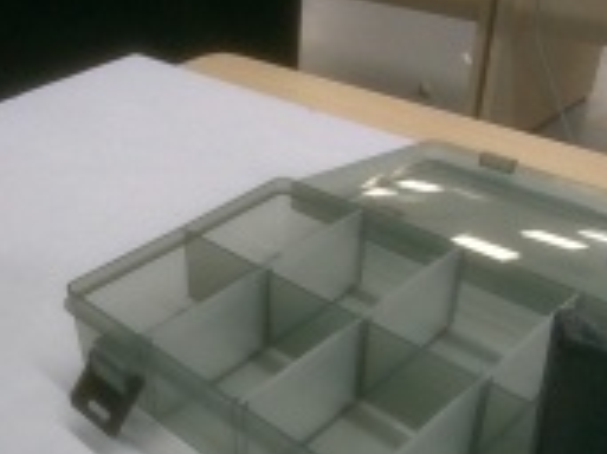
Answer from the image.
Query: How far is the spot at x=328, y=150 from where the picture was taken? In centimetres, please.
Result: about 49.5 cm
Query: How far is the spot at x=587, y=143 from where the picture was taken? In centimetres, please.
Result: about 191.0 cm
Query: How far is the spot at x=424, y=406 from where the picture was taken? In centimetres, please.
Result: about 27.8 cm
